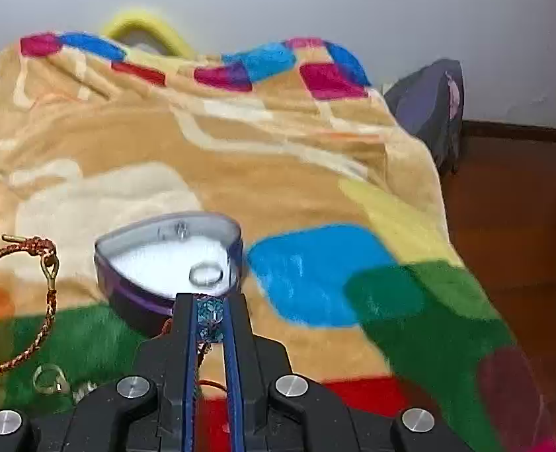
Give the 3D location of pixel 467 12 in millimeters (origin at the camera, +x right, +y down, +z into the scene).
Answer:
(785, -807, 1328)

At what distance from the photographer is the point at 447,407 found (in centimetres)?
20.1

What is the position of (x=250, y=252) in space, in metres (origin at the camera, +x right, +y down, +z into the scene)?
(-0.020, 0.020, 0.302)

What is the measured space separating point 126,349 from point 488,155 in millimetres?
1727

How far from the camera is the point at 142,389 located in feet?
0.245

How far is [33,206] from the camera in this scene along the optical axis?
330mm

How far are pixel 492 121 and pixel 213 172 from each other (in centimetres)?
170.7

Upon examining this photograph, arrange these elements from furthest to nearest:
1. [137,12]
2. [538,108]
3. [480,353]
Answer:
[538,108], [137,12], [480,353]

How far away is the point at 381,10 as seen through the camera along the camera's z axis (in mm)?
1330

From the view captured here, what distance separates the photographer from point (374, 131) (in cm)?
59.0

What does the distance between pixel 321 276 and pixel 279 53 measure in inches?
23.41

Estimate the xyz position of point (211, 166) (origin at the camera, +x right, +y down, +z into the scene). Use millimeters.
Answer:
(-63, -57, 386)

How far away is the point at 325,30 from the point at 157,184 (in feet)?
4.110

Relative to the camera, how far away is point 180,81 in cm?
71.6

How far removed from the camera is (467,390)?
21.3 centimetres

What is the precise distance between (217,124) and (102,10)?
1.195m

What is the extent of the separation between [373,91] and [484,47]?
112.2 centimetres

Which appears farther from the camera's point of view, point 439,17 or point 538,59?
point 538,59

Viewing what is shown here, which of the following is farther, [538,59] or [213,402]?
[538,59]

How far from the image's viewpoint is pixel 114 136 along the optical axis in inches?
15.57

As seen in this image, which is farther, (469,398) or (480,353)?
(480,353)

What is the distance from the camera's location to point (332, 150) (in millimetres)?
510

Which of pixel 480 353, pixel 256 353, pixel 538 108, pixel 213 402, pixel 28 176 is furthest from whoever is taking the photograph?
pixel 538 108
